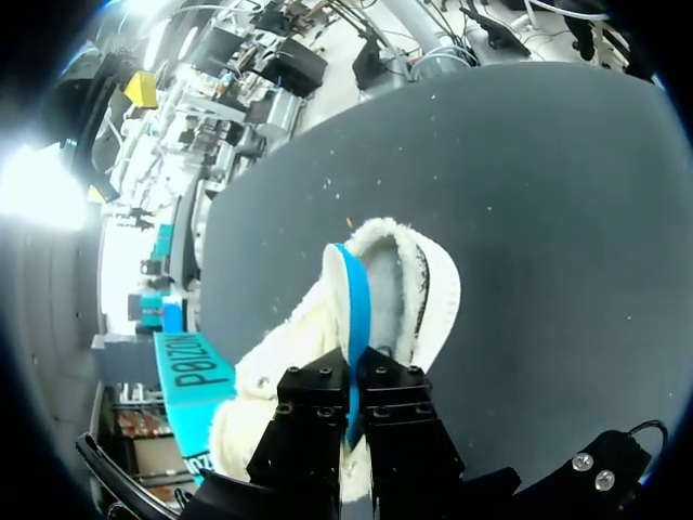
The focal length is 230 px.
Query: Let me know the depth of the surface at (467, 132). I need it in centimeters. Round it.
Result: 14cm.
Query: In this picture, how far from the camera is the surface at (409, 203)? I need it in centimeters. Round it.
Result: 17cm.
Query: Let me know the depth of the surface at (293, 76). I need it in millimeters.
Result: 1430mm.
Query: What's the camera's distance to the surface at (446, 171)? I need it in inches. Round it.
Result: 6in.
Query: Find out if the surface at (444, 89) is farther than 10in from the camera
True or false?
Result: False.
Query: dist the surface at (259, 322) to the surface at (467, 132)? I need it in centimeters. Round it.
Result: 33cm.
